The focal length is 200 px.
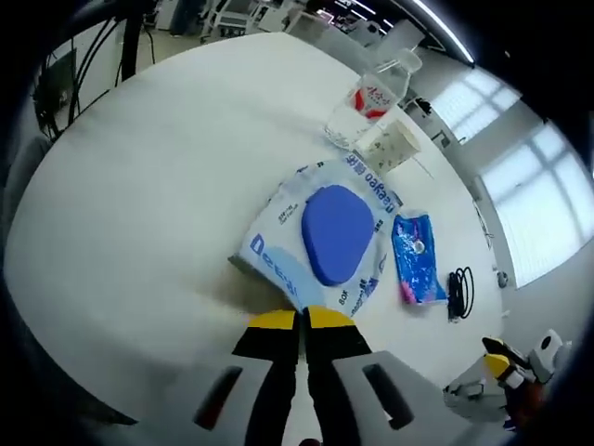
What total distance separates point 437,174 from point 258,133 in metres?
0.669

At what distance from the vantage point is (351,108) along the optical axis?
0.217 meters

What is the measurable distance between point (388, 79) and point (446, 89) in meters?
4.854

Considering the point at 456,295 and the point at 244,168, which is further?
the point at 456,295

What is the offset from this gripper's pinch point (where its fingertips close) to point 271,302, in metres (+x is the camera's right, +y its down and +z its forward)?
(-0.020, 0.008, 0.009)

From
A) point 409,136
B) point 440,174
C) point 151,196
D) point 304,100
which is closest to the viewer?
point 151,196

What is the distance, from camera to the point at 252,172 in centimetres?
17.4

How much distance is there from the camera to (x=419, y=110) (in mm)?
2440

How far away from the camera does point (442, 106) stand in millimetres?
2804

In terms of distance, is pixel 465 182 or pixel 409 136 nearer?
pixel 409 136

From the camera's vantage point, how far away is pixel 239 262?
0.134 m

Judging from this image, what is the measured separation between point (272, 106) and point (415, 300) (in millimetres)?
317

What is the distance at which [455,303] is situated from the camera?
0.251 m

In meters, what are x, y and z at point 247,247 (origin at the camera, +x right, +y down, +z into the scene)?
(-0.034, 0.016, 0.117)

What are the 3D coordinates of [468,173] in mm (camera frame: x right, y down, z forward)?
(1538, -446, 1293)

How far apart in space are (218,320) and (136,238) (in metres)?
0.081

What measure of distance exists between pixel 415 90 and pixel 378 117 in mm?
5342

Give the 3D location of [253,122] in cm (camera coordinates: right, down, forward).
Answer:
(-5.8, -11.7, 20.6)

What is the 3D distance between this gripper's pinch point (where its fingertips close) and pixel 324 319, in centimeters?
3.4

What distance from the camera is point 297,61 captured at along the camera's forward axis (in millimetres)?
406

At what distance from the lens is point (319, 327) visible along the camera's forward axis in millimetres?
86

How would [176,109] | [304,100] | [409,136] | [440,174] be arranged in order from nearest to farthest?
[176,109] < [409,136] < [304,100] < [440,174]

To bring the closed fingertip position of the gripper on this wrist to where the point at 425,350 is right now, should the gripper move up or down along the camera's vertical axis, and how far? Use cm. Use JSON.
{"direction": "down", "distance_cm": 13.0}

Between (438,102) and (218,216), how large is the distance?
483.5 cm

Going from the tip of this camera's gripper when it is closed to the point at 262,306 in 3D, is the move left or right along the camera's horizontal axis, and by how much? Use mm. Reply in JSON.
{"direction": "left", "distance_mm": 26}

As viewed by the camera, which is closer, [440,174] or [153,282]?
[153,282]

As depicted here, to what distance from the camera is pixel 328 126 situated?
25.8 centimetres
